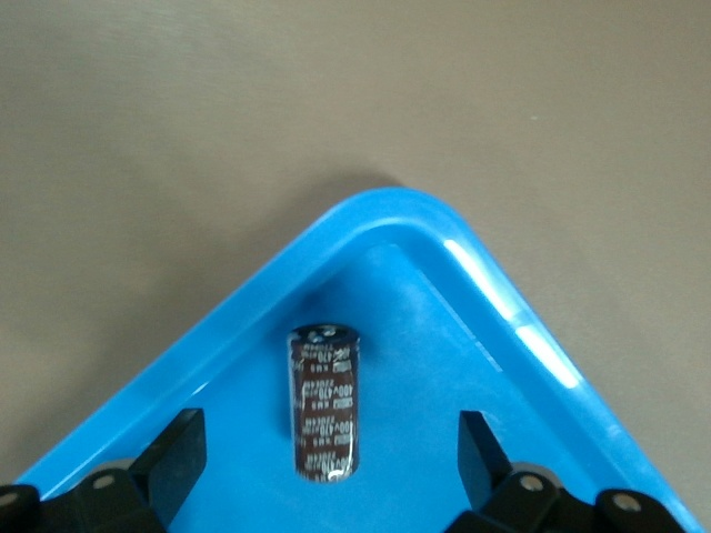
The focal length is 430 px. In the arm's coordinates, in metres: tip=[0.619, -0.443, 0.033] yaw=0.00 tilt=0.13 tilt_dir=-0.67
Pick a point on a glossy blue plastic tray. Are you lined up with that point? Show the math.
Glossy blue plastic tray: pixel (522, 332)
Spot straight below the gripper: (331, 424)
Gap right in the picture ≈ 0.077 m
Gap up in the picture ≈ 0.035 m
Picture right, in the arm's axes = (cos(yaw), sin(yaw)) = (cos(0.00), sin(0.00)) = (1.000, 0.000)
Picture up, in the arm's axes = (-sin(yaw), cos(yaw)) = (0.000, 1.000)
Move = gap right · picture right + gap up · picture up = 0.077 · (1.000, 0.000) + 0.035 · (0.000, 1.000) = (0.077, 0.035) m
Goal = tip + move = (0.619, -0.443) + (0.077, 0.035) = (0.696, -0.408) m
Length of the move = √(0.077² + 0.035²) = 0.085 m
Lined up (within 0.02 m)? 0.085 ≥ 0.02, so no
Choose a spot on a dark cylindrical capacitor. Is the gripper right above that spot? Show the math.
Dark cylindrical capacitor: pixel (326, 401)
Spot straight below the gripper: (331, 424)
Gap right in the picture ≈ -0.002 m
Gap up in the picture ≈ 0.010 m
Picture right, in the arm's axes = (cos(yaw), sin(yaw)) = (cos(0.00), sin(0.00)) = (1.000, 0.000)
Picture up, in the arm's axes = (-sin(yaw), cos(yaw)) = (0.000, 1.000)
Move = gap right · picture right + gap up · picture up = -0.002 · (1.000, 0.000) + 0.010 · (0.000, 1.000) = (-0.002, 0.010) m
Goal = tip + move = (0.619, -0.443) + (-0.002, 0.010) = (0.617, -0.433) m
Length of the move = √((-0.002)² + 0.010²) = 0.010 m
Lined up (within 0.02 m)? 0.010 < 0.02, so yes
